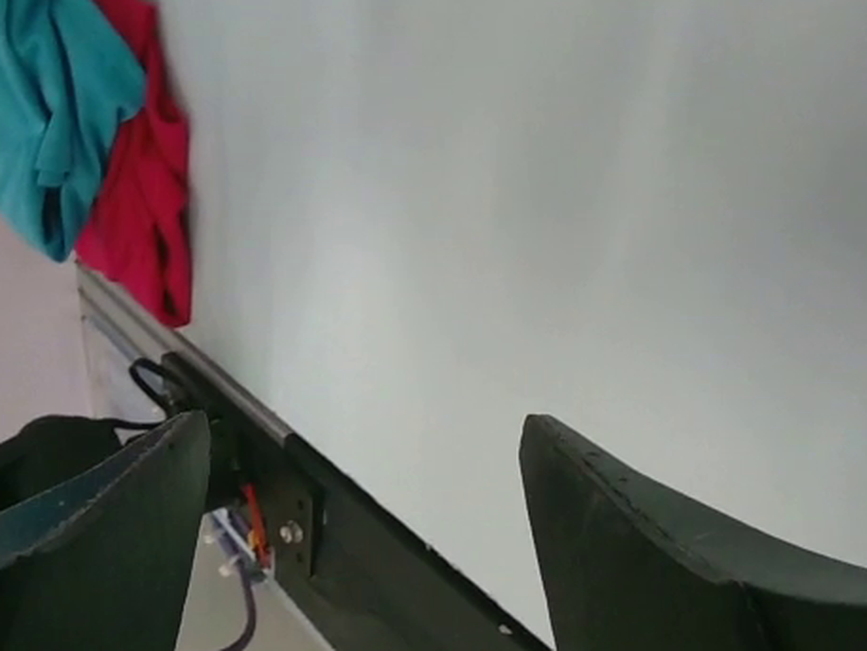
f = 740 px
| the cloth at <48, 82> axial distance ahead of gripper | 30.7 cm |
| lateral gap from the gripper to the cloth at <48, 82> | left 18.6 cm |
